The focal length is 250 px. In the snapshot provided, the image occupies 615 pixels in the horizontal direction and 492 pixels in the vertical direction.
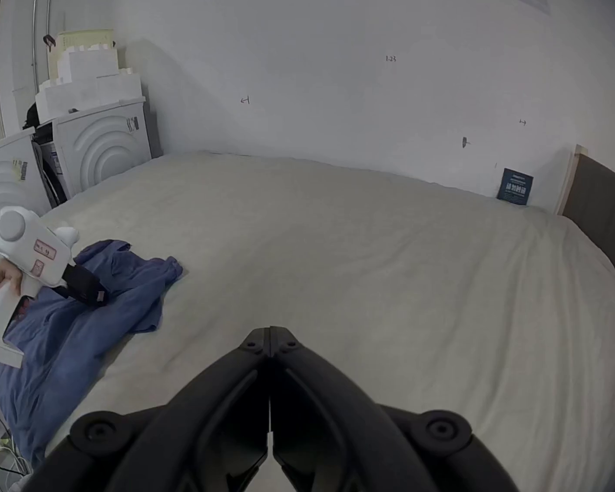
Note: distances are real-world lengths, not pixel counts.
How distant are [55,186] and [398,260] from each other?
132.5 cm

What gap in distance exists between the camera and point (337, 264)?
44.2cm

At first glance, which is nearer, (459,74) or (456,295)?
(456,295)

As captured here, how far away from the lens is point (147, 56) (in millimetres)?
925

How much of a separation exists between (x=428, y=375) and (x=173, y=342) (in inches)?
13.33

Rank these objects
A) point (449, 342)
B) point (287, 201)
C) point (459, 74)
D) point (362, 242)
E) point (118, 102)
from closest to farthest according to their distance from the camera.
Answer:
point (449, 342)
point (362, 242)
point (287, 201)
point (459, 74)
point (118, 102)

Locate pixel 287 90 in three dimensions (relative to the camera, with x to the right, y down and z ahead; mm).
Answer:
(-65, -667, 921)

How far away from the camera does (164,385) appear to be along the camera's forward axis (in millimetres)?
234

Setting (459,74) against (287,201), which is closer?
(287,201)

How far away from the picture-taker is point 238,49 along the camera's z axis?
850 millimetres

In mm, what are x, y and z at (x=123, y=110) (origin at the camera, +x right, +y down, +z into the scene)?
(-907, -687, 870)

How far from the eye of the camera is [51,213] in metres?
0.537

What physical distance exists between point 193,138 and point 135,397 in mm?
1307

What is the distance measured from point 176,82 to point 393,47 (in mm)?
1090

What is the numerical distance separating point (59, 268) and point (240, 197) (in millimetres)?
495

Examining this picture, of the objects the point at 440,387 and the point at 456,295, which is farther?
the point at 456,295

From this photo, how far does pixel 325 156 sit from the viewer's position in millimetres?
1043

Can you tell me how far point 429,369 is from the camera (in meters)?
0.278

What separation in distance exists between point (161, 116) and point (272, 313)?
4.619ft

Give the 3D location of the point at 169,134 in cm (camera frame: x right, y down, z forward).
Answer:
(-79.6, -65.6, 119.1)

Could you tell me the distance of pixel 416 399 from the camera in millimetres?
246

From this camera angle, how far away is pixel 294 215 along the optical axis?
58.3cm

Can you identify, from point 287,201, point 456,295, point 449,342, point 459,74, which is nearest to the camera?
point 449,342
